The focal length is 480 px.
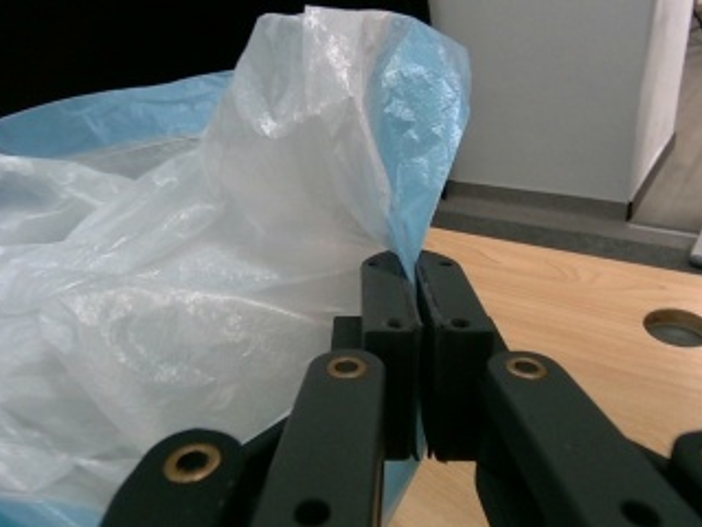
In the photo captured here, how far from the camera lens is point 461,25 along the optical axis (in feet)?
5.529

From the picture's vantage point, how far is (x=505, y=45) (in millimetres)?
1626

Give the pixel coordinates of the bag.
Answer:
[174, 284]

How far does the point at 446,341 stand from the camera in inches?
3.01

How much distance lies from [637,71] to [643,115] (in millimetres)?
167

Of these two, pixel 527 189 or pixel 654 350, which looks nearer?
pixel 654 350

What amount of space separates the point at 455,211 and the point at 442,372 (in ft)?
6.459

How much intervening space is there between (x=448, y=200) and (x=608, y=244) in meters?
0.699

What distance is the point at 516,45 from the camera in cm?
160.2

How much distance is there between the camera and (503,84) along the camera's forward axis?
1.699 meters

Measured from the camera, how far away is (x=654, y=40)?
1417 millimetres

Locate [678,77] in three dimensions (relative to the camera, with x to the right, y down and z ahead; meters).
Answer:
(1.334, -0.755, 1.882)

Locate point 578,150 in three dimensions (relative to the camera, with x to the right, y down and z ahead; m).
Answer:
(0.802, -0.399, 1.652)

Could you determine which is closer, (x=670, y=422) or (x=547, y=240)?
(x=670, y=422)

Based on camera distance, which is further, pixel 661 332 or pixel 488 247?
pixel 488 247

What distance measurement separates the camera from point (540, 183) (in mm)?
1801

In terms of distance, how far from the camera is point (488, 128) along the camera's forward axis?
182.3cm

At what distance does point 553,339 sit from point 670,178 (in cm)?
186.7
